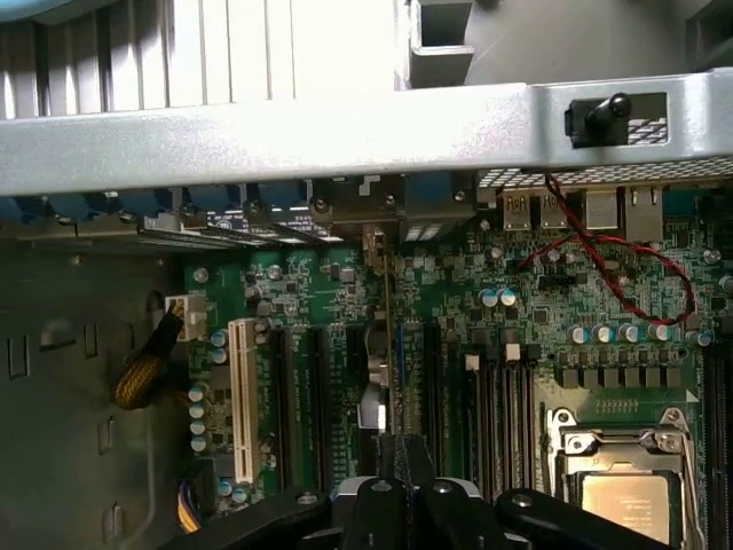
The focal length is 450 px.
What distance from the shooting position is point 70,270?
176 mm

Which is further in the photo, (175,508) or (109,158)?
(175,508)

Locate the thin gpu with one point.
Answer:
(388, 344)

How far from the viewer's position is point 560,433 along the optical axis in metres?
0.236

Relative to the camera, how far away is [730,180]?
20.1cm

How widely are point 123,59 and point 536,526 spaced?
0.313 metres

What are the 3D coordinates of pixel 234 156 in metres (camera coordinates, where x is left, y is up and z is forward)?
(0.027, 0.026, 0.094)

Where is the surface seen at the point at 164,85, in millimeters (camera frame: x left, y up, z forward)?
(120, 116, 266)

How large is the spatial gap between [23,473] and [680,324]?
11.60 inches

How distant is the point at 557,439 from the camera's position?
23.8 centimetres

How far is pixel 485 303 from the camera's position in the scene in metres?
0.231

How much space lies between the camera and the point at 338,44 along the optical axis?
0.258 m

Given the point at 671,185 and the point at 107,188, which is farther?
the point at 671,185

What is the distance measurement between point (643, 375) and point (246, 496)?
221mm

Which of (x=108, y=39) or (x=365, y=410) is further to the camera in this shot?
(x=108, y=39)

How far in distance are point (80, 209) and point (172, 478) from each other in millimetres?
173

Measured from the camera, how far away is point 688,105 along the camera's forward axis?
8.8cm

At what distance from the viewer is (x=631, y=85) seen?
0.292 feet
